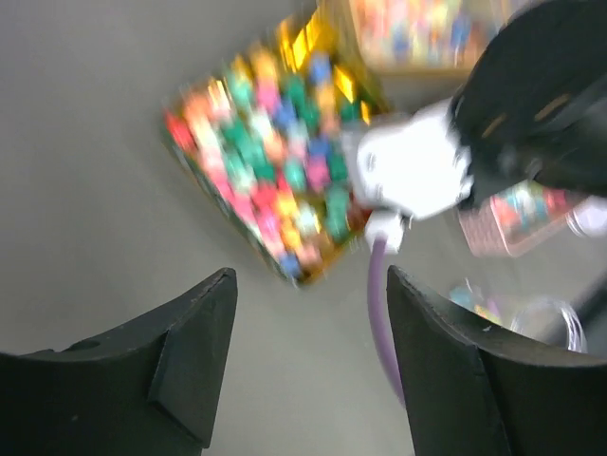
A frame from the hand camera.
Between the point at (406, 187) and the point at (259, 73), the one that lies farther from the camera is the point at (259, 73).
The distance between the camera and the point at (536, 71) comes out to 15.8 centimetres.
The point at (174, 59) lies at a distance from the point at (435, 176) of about 23.9 centimetres.
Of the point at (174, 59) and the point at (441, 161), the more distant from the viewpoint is the point at (174, 59).
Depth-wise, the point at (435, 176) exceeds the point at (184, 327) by 13.8 centimetres.
